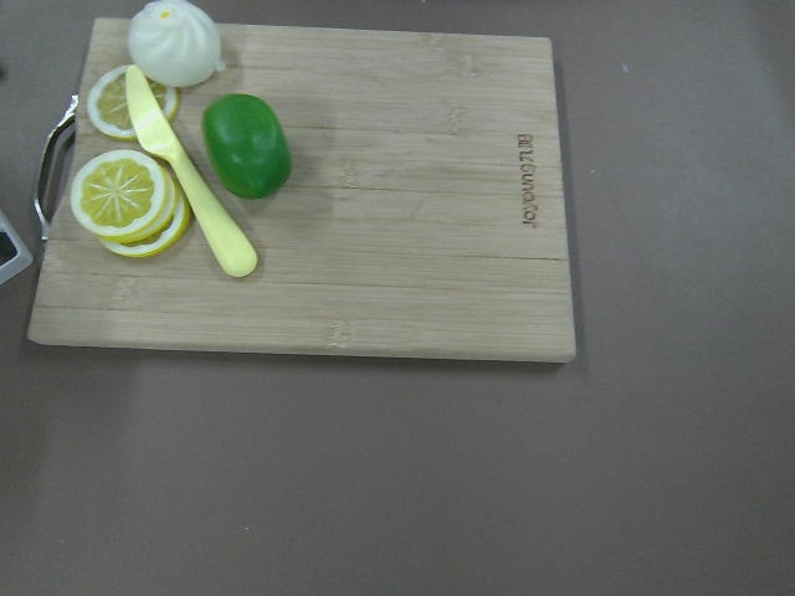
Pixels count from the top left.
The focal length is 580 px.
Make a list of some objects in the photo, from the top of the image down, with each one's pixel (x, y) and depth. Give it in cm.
white steamed bun: [174, 42], 36.9 cm
yellow lemon slice: [107, 109], 38.6 cm
yellow lemon slice: [116, 195], 35.6 cm
gray metal object: [45, 207], 38.5 cm
wooden cutting board: [421, 210], 38.0 cm
yellow lemon slice: [175, 227], 36.0 cm
yellow knife: [231, 248], 35.6 cm

